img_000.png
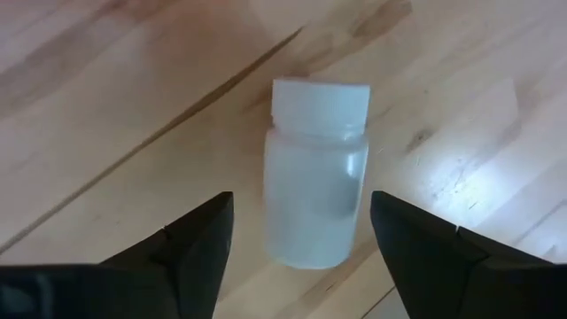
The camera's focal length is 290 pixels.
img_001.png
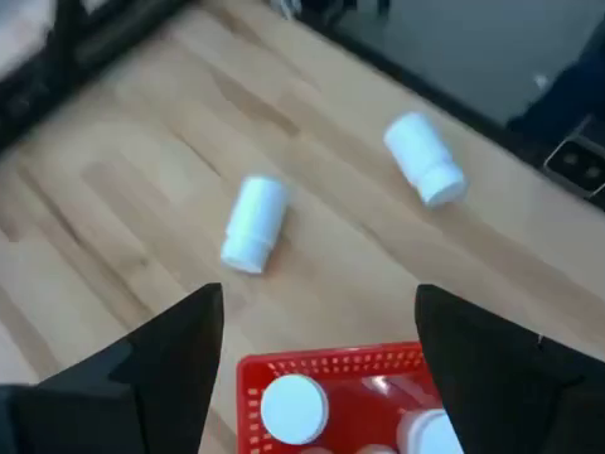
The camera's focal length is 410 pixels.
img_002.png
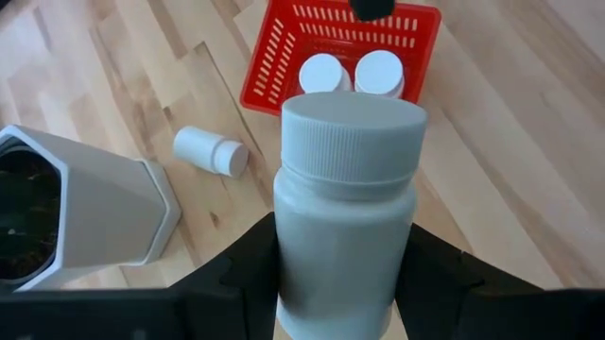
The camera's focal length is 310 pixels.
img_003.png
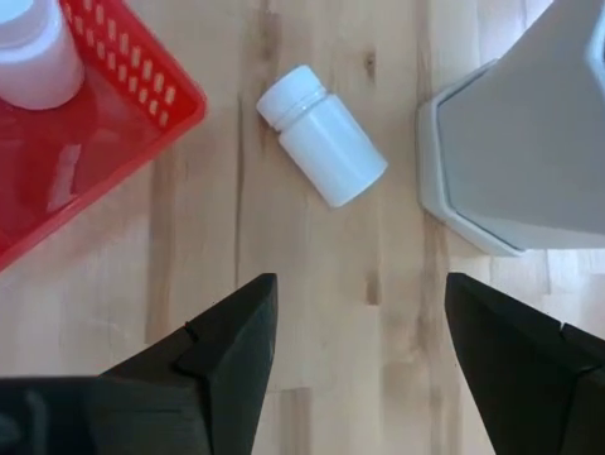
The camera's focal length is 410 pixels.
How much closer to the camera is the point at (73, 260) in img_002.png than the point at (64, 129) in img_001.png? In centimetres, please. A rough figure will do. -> 17 centimeters
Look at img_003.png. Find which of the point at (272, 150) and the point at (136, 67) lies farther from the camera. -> the point at (272, 150)
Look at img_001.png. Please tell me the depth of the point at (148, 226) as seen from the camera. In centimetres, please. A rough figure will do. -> 36 centimeters
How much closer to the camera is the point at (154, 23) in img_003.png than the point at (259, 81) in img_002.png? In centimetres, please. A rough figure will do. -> 7 centimeters
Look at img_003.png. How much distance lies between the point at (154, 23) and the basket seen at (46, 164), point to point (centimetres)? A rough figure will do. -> 9 centimeters
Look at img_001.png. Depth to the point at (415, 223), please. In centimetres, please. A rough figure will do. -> 34 centimeters
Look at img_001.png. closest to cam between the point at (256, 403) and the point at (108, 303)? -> the point at (256, 403)
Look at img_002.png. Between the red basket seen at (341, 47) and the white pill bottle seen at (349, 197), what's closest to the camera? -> the white pill bottle
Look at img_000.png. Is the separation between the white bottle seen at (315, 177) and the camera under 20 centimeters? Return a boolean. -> true
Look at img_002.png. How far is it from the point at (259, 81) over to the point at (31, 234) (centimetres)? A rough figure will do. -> 22 centimeters
